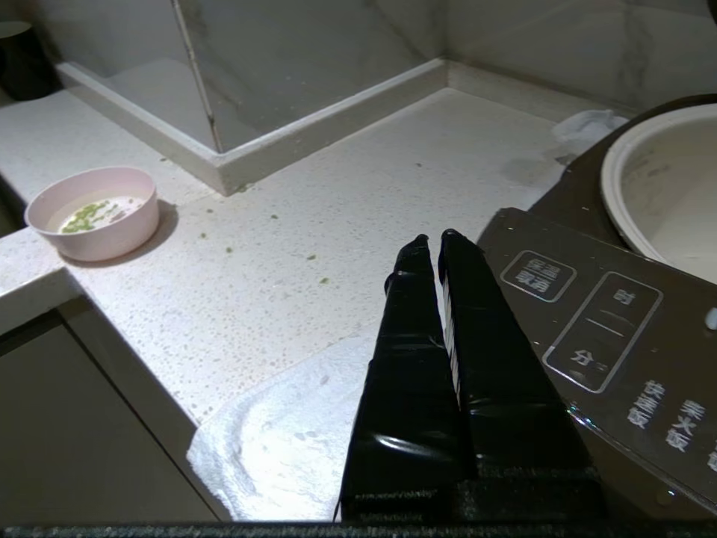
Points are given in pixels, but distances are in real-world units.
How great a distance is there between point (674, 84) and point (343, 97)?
42.8 centimetres

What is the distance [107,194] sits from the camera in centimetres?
57.8

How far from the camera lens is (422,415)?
0.075 meters

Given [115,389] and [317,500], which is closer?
[317,500]

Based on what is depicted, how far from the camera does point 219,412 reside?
37.0 centimetres

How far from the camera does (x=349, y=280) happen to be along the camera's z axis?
46.8 centimetres

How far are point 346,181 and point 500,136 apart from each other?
235 millimetres

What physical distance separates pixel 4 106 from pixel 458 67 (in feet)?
2.436

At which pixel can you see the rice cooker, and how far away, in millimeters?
[679,350], 138 millimeters

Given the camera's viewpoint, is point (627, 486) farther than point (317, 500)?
No

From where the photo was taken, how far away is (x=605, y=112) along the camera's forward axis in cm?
57.3

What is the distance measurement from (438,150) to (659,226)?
1.134 feet

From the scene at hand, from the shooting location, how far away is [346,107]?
0.672 metres

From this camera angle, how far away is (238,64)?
0.548m

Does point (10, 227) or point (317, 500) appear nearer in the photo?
point (317, 500)

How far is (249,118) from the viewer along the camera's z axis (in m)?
0.588

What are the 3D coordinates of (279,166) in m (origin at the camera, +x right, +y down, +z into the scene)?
(-0.100, -0.132, 0.632)

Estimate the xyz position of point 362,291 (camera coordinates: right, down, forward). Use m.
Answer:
(0.005, 0.020, 0.456)
